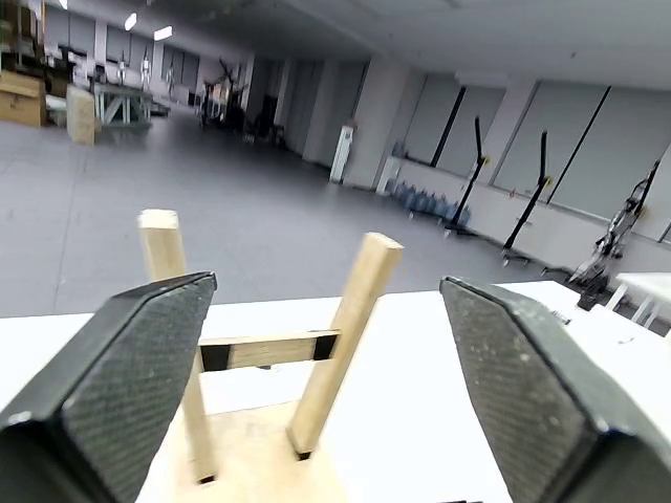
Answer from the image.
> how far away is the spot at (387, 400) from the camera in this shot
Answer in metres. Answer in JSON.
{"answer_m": 0.429}
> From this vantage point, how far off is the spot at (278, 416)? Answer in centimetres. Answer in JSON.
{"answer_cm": 35.0}
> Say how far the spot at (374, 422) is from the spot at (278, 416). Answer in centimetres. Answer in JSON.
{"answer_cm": 12.0}
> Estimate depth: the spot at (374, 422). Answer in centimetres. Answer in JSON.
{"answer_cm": 38.8}
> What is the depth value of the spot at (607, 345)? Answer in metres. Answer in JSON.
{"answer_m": 0.865}
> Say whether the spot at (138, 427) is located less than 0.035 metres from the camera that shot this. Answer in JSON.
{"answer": false}
